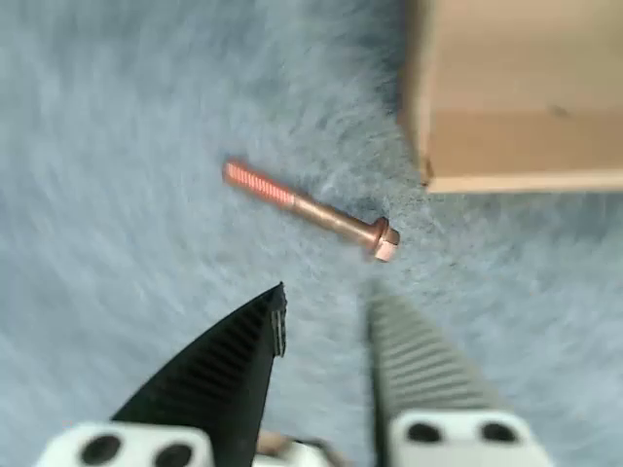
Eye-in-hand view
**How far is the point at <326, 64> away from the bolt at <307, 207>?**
About 5.6 cm apart.

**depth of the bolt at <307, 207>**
It's about 18.0 cm away.

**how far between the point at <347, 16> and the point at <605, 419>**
Roughly 24.7 cm in a straight line.

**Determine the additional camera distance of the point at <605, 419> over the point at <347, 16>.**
My estimate is 9.4 cm.

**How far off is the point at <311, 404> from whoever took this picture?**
Roughly 25.1 cm.

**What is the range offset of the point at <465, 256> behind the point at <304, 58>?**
Looks like 3.7 cm.

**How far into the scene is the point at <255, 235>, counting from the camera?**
About 19.4 cm.

